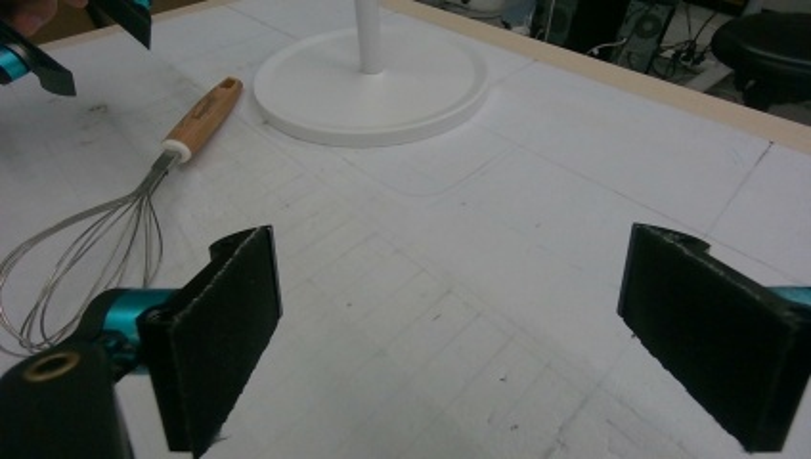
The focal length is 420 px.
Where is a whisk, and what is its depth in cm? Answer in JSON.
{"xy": [127, 215], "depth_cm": 26.0}
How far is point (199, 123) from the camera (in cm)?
30.4
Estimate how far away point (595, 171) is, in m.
0.28
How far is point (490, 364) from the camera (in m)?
0.18
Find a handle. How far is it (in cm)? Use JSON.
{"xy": [207, 115], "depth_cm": 31.3}
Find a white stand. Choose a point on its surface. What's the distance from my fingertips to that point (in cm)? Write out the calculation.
Where the fingertips would meet: at (438, 253), depth ≈ 11.2 cm
White stand: at (341, 100), depth ≈ 33.4 cm
Forward = object depth - fingertip depth = 33.4 - 11.2 = 22.2 cm
Right of the fingertips ≈ -6.0 cm
Down from the fingertips ≈ -11.0 cm
Total distance = √(forward² + right² + down²) = √(22.2² + (-6.0)² + (-11.0)²) = 25.5 cm
